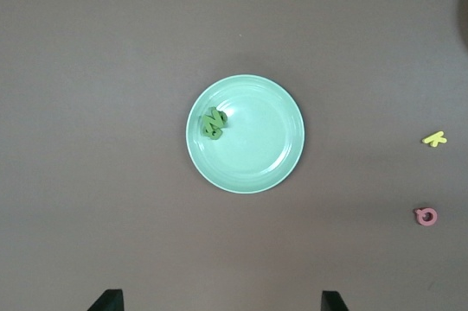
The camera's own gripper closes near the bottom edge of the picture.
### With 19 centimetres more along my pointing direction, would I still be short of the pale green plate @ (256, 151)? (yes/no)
Yes.

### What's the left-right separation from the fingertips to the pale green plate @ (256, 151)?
Right: 1.3 inches.

